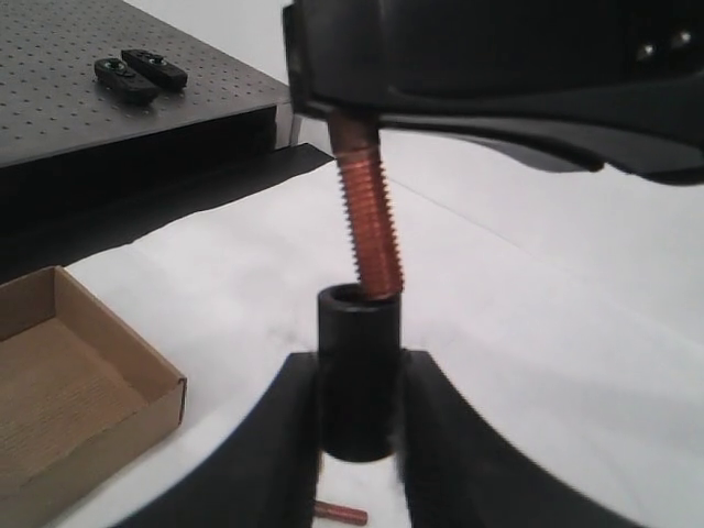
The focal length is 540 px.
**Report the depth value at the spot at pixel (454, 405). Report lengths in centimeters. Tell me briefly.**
Looking through the camera, the spot at pixel (454, 405) is about 9.1cm away.

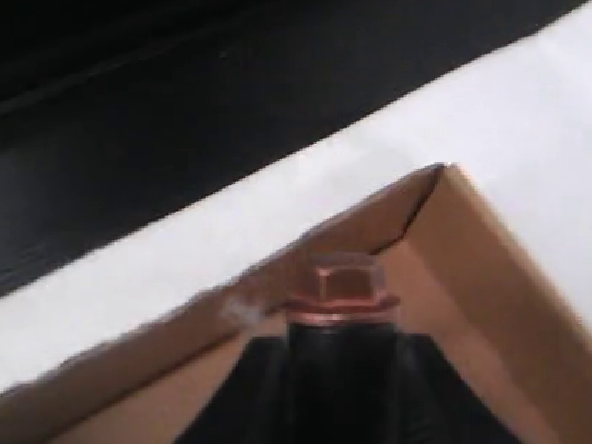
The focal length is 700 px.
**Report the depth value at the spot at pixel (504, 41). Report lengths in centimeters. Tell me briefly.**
Looking through the camera, the spot at pixel (504, 41) is about 28.6cm away.

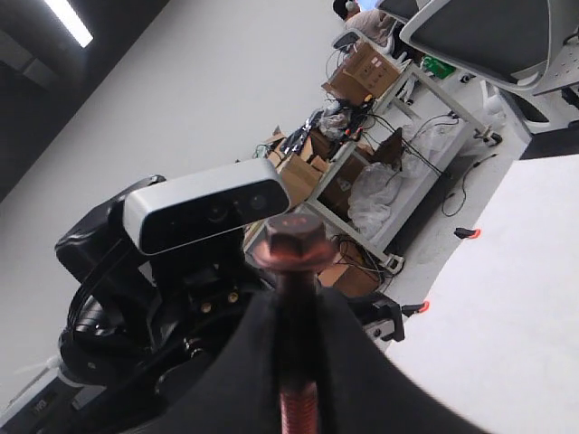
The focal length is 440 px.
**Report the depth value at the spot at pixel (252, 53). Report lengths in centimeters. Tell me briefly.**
Looking through the camera, the spot at pixel (252, 53) is about 400.6cm away.

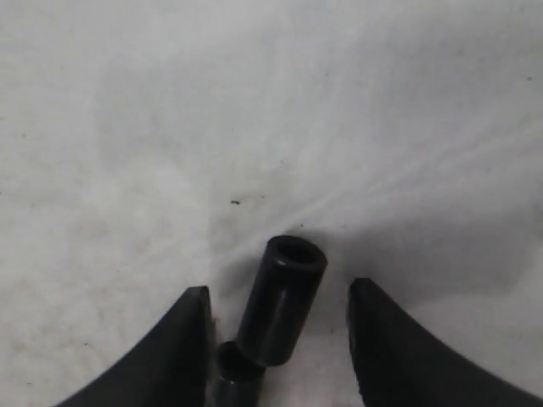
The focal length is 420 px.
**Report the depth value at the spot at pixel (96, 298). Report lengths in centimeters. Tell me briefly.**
Looking through the camera, the spot at pixel (96, 298) is about 13.5cm away.

